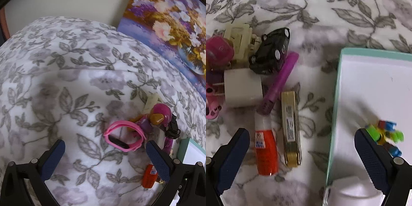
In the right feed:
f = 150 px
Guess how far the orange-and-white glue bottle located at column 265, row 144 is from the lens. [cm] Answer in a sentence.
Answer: Seen from the camera, the orange-and-white glue bottle located at column 265, row 144 lies at a depth of 14.8 cm.
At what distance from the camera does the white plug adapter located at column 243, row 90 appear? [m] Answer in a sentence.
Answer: The camera sees the white plug adapter located at column 243, row 90 at a depth of 0.152 m.
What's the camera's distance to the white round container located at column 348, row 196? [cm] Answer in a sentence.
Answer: The camera is separated from the white round container located at column 348, row 196 by 10.0 cm.
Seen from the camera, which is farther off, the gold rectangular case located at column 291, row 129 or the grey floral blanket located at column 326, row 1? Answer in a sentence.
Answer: When the gold rectangular case located at column 291, row 129 and the grey floral blanket located at column 326, row 1 are compared by camera distance, the farther is the grey floral blanket.
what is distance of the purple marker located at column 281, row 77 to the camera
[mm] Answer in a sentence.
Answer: Measured from the camera, the purple marker located at column 281, row 77 is 158 mm away.
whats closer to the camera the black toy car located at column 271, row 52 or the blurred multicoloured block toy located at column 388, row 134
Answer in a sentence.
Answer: Between the black toy car located at column 271, row 52 and the blurred multicoloured block toy located at column 388, row 134, the one closer to the camera is the blurred multicoloured block toy.
